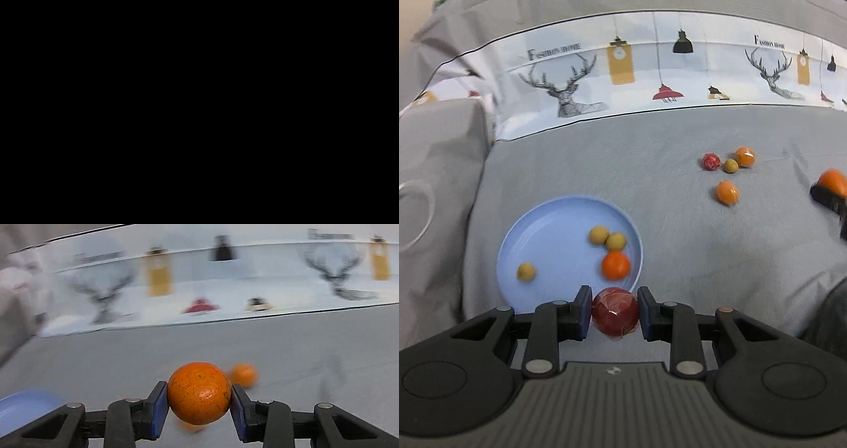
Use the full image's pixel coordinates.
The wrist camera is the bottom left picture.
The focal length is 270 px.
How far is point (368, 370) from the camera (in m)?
0.373
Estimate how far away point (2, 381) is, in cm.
42.8
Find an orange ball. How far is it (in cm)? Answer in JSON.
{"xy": [198, 393], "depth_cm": 12.1}
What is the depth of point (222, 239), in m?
0.630
